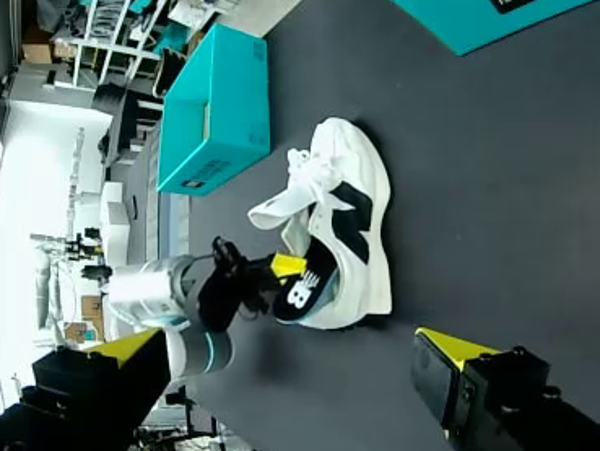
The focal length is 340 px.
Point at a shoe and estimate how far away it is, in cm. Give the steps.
Location: (329, 209)
Endpoints: (252, 224), (381, 222)
Apparent span = sqrt((381 - 252)**2 + (224 - 222)**2) = 129 px
Physical span ~ 16.2 cm
Distance from the camera = focal length * physical span / apparent span = 340 * 16.2 / 129 = 42.7 cm
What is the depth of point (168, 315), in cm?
49.0
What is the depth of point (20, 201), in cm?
347.2
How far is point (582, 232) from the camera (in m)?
0.238
